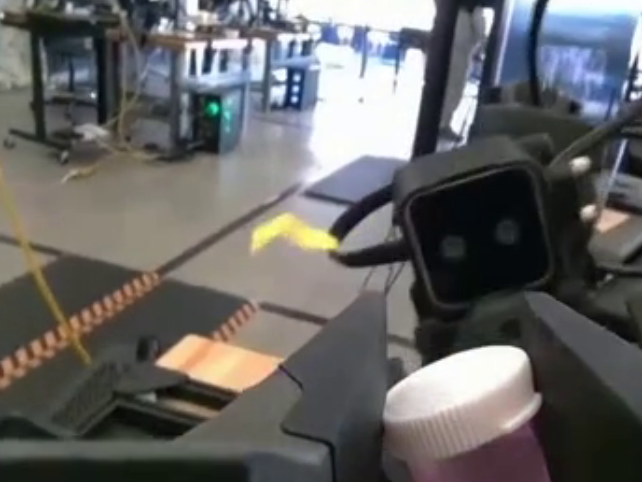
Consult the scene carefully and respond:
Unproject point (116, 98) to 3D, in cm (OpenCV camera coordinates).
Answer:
(-152.3, -108.1, 474.3)

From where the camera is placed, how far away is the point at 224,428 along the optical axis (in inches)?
2.55

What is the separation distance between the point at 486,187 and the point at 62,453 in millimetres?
175

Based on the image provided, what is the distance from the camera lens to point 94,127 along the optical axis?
14.876 ft

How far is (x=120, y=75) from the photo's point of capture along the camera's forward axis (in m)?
4.688

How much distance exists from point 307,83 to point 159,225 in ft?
8.987

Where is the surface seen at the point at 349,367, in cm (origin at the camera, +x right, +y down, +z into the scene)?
(0.4, 1.6, 7.8)

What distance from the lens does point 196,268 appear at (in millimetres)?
2995

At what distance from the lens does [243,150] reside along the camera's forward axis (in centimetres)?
511.2

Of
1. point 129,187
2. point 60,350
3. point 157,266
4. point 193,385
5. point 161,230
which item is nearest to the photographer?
point 193,385

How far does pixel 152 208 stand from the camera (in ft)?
11.988

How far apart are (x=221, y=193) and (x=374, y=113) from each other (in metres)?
2.200

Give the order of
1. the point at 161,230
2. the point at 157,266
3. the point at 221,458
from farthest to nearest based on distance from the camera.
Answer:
the point at 161,230, the point at 157,266, the point at 221,458

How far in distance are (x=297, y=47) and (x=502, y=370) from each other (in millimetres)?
5827

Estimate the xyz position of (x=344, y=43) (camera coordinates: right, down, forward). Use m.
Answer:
(0.225, -1.832, 5.587)

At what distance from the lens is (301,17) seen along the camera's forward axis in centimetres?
556.4

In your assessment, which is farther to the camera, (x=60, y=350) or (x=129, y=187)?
(x=129, y=187)

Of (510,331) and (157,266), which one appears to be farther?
(157,266)

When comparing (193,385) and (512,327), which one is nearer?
(512,327)

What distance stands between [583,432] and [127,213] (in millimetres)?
3628

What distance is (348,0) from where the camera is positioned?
550.5cm

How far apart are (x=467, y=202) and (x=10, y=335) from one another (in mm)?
2464

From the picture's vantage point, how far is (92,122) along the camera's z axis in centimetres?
478.3
